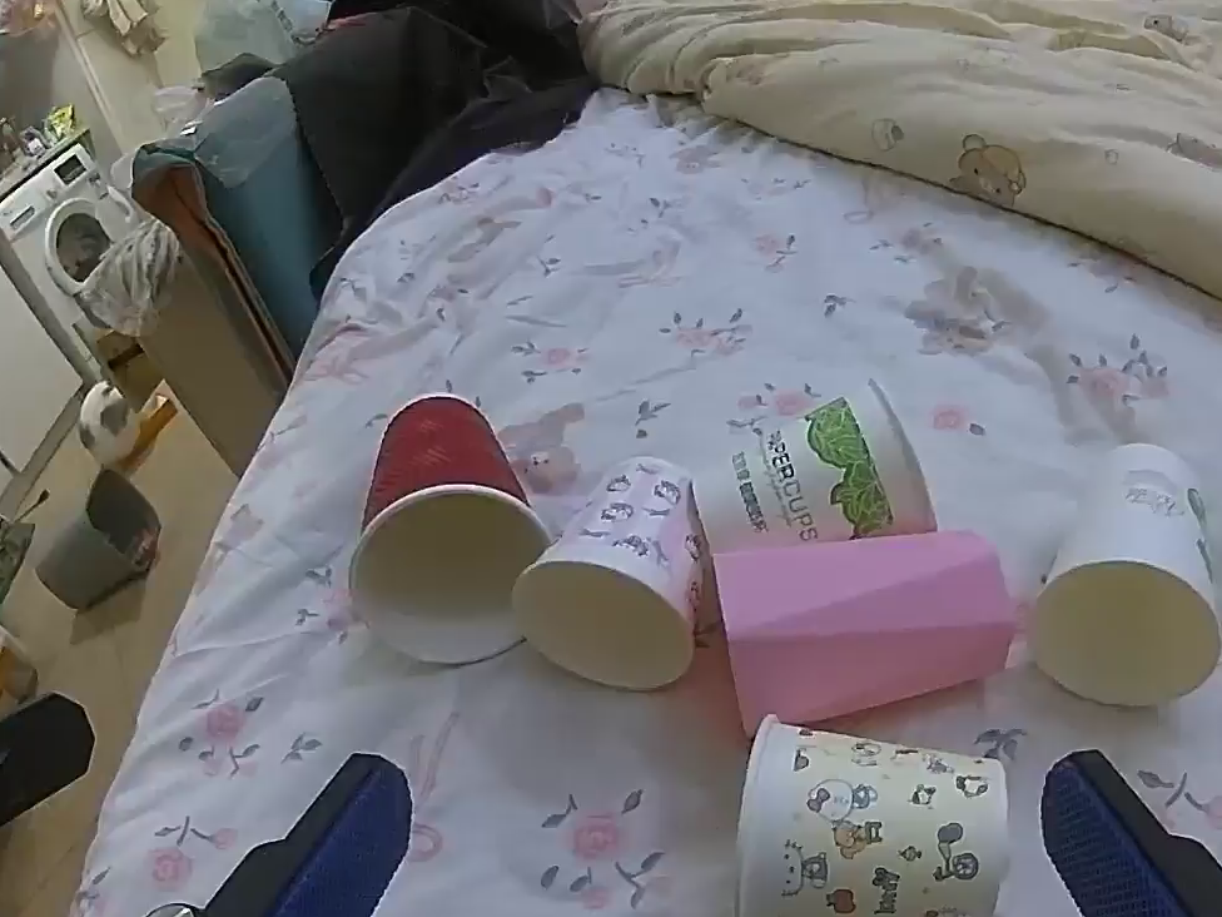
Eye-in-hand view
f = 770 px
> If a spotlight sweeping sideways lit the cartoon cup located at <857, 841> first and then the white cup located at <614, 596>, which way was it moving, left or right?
Left
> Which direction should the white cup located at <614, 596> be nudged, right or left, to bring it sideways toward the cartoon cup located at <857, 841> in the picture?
Right
